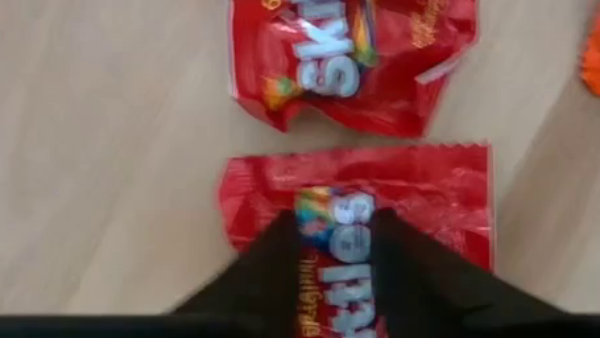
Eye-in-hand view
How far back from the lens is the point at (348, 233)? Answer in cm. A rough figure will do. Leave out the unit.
9
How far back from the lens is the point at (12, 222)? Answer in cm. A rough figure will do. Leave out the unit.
11
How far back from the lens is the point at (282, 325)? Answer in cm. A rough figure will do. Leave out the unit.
8
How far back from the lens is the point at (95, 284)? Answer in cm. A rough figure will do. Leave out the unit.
11
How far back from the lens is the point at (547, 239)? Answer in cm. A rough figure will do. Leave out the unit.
10
